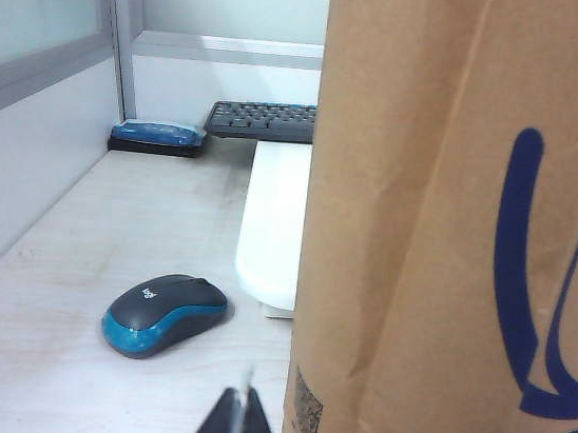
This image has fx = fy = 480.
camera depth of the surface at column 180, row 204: 22.1 inches
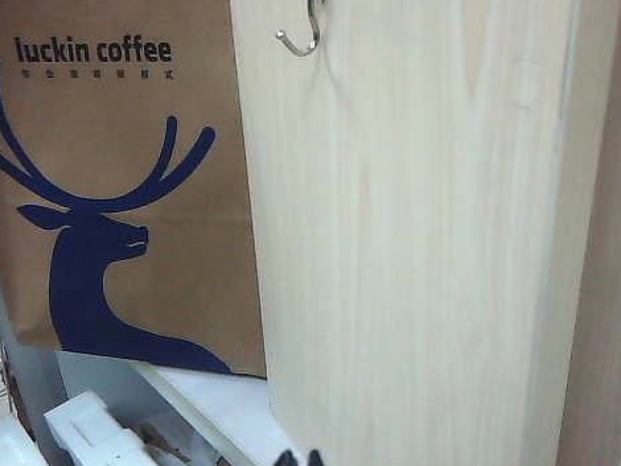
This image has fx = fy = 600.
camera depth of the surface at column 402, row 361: 8.9 inches
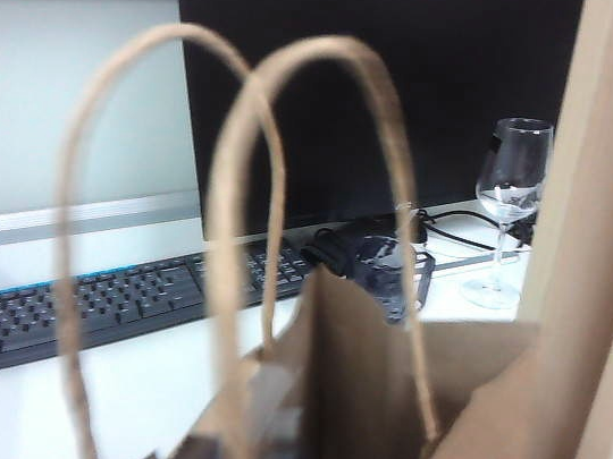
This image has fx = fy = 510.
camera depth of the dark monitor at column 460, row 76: 25.5 inches
